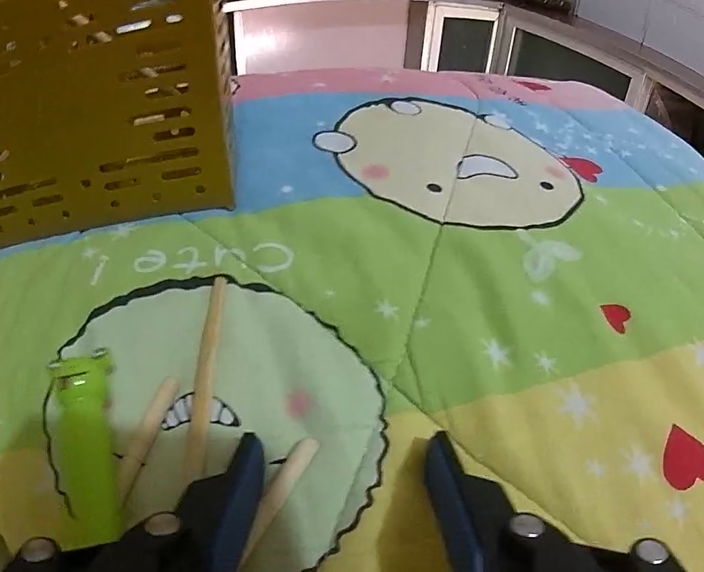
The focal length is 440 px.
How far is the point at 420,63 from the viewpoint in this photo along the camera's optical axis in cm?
123.6

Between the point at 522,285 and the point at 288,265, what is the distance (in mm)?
94

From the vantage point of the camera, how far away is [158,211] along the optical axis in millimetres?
203

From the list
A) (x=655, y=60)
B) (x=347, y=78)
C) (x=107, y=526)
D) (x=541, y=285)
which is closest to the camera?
(x=107, y=526)

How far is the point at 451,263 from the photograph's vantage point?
0.176m

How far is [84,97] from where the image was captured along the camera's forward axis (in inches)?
6.01

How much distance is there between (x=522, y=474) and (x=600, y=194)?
0.593 ft

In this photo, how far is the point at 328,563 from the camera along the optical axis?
0.097 m

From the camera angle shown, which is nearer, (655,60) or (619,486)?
(619,486)

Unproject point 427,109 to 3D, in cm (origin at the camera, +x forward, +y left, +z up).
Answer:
(28.2, -5.1, 12.2)

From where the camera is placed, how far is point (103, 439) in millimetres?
113

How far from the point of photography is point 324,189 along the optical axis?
215 mm

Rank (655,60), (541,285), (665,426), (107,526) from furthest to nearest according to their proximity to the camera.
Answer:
(655,60)
(541,285)
(665,426)
(107,526)

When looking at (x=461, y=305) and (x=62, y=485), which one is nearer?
(x=62, y=485)

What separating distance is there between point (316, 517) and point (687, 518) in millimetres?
121

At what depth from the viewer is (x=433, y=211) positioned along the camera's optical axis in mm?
201

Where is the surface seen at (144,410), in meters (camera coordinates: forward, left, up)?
(0.124, 0.066, -0.038)

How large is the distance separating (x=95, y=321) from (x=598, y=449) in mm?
184

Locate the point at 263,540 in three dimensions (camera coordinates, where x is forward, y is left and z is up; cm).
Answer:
(10.1, 2.3, -6.7)

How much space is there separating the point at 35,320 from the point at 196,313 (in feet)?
0.242

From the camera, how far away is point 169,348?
0.464 feet

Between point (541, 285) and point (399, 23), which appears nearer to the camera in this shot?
point (541, 285)

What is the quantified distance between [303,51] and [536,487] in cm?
119.8
